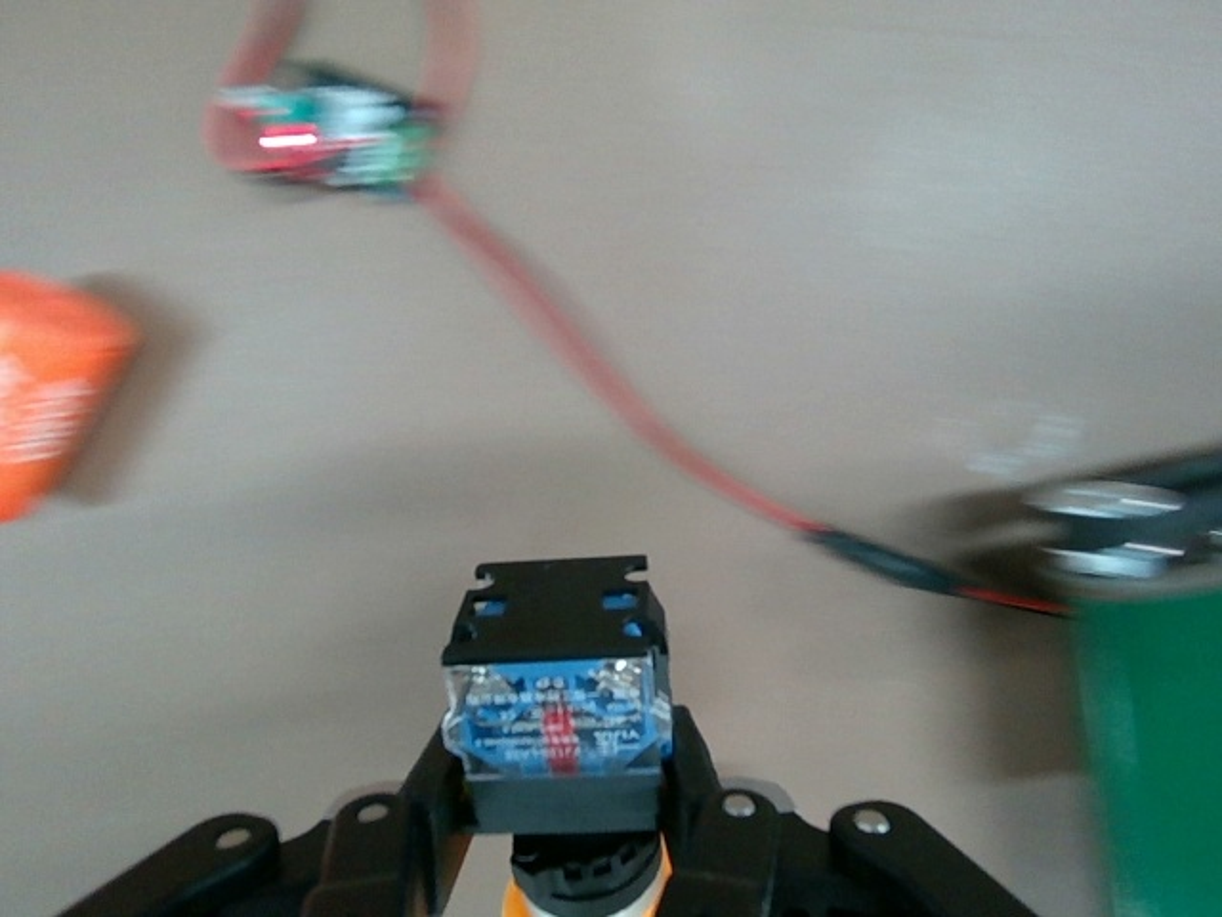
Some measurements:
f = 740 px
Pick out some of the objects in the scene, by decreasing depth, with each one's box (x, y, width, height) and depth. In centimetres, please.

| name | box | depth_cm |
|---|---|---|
| red wire | [957, 586, 112, 31] | 27.1 |
| red wire | [414, 176, 415, 357] | 26.5 |
| red wire | [202, 0, 104, 172] | 26.4 |
| red wire | [416, 0, 63, 126] | 25.4 |
| orange packet | [0, 271, 139, 251] | 24.9 |
| green battery | [1052, 485, 170, 432] | 20.5 |

